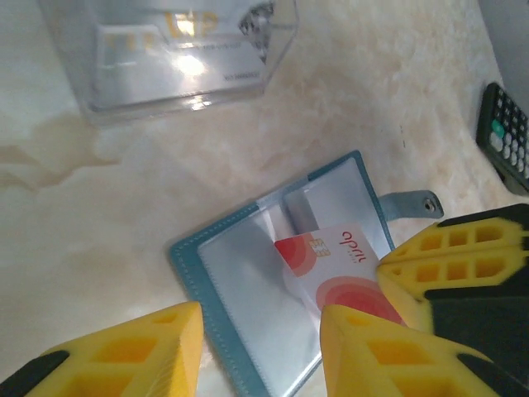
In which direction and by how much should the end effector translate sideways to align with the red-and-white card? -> right by 3.6 centimetres
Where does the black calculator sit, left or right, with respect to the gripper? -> right
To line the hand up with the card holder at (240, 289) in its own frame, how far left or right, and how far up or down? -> left by 1.1 centimetres and down by 4.1 centimetres
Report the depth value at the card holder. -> approx. 16.5 centimetres
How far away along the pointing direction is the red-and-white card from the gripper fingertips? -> approx. 7.1 centimetres
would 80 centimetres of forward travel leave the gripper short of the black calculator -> no
